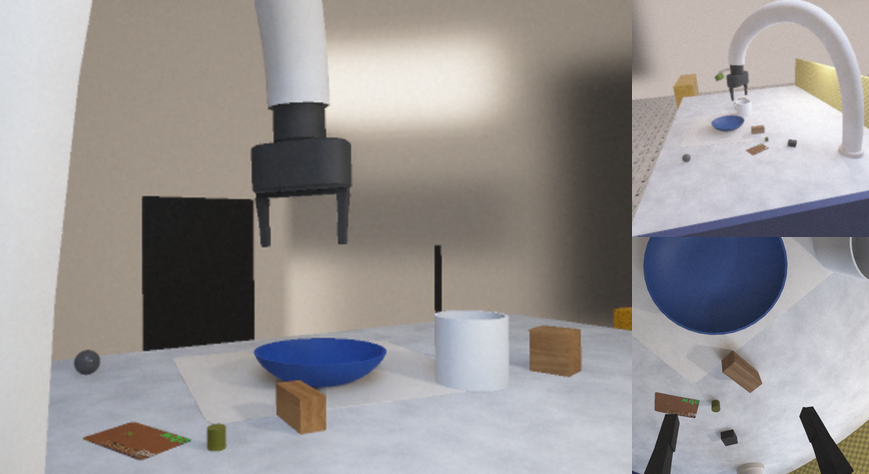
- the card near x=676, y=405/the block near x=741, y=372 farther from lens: The card
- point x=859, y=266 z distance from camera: 0.23m
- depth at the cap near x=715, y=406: 0.32m
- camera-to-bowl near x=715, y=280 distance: 0.22m
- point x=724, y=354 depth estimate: 0.29m
